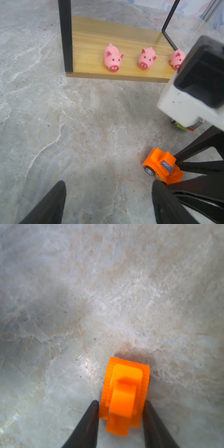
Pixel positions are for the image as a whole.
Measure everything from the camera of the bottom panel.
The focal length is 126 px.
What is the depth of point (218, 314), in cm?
8.9
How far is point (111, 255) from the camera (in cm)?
9.7
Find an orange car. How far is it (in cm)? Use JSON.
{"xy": [126, 394], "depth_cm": 6.6}
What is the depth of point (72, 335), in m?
0.103
